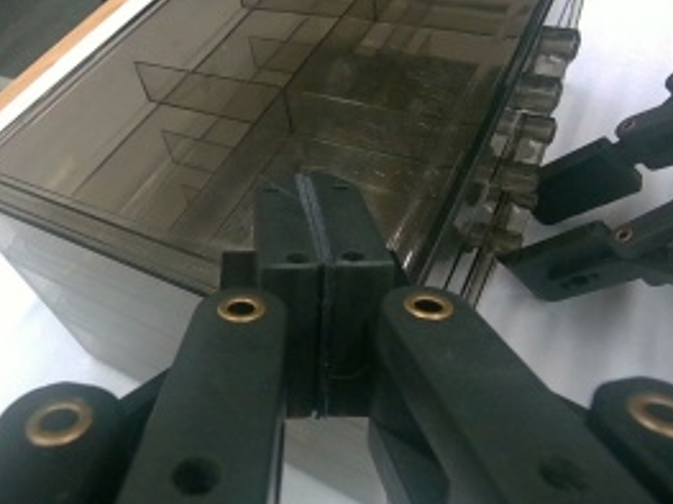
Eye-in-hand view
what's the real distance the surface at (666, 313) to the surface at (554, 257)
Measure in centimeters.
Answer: 5.4
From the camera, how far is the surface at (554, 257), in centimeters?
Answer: 19.8
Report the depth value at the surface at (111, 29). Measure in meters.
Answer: 0.413
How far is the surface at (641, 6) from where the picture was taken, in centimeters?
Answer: 33.9
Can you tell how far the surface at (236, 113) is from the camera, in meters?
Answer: 0.194
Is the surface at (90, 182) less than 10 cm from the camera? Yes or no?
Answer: no
